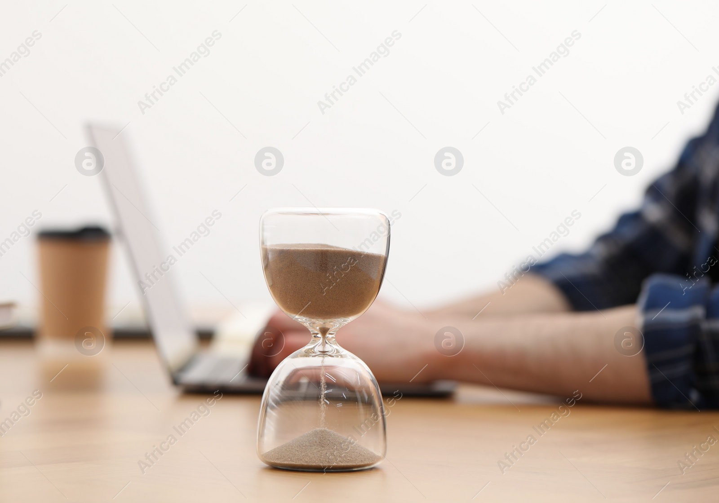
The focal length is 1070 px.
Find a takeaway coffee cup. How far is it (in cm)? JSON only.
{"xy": [73, 291], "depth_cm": 114.3}
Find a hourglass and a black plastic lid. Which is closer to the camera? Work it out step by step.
Hourglass: pixel (322, 372), depth ~ 64.2 cm
Black plastic lid: pixel (76, 233), depth ~ 112.3 cm
Depths: 64.2 < 112.3
Closer to the camera: hourglass
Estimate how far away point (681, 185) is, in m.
1.10
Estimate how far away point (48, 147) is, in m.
1.54
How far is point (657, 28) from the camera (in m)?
1.55
